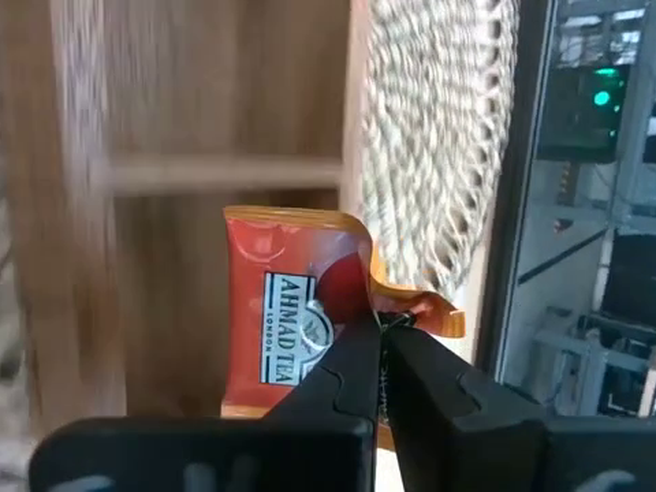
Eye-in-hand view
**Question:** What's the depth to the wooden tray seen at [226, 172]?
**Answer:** It's about 0.147 meters away.

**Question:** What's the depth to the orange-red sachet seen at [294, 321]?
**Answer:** It's about 0.108 meters away.

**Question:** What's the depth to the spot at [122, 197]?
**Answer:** It's about 0.129 meters away.

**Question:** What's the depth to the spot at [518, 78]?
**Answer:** It's about 0.323 meters away.

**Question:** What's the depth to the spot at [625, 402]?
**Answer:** It's about 2.675 meters away.

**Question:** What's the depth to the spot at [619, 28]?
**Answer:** It's about 2.185 meters away.

